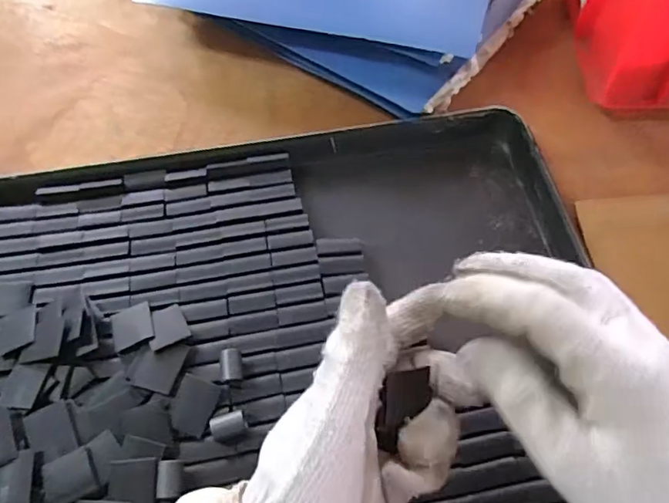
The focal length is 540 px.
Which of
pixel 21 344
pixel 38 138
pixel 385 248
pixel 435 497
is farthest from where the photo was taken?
pixel 38 138

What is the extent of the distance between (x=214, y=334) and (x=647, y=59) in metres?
0.398

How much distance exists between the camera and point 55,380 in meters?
0.339

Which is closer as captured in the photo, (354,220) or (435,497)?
(435,497)

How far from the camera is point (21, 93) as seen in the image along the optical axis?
49.9 centimetres

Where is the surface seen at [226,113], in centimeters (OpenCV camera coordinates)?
(-9.7, -12.4, 48.7)

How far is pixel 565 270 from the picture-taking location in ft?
0.799

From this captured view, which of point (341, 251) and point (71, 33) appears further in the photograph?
point (71, 33)

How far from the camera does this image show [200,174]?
42.7 cm

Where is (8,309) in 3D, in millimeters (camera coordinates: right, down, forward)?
(-223, 40, 370)

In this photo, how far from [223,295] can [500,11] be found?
1.305 feet

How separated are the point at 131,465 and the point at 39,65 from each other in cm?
40.2

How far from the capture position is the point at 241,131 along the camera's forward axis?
0.474m

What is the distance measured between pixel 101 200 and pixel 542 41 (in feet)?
1.415

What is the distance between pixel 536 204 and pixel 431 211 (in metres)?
0.080

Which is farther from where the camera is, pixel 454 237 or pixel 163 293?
pixel 454 237

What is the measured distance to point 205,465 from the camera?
0.315 meters

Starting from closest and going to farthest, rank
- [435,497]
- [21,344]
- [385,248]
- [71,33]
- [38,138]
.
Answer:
[435,497] → [21,344] → [385,248] → [38,138] → [71,33]

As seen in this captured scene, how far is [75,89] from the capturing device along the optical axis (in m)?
0.503

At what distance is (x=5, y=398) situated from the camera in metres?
0.334

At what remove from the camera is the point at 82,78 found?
0.510m

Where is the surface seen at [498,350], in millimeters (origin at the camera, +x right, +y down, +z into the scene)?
(70, 43, 233)

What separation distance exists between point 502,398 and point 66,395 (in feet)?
0.860
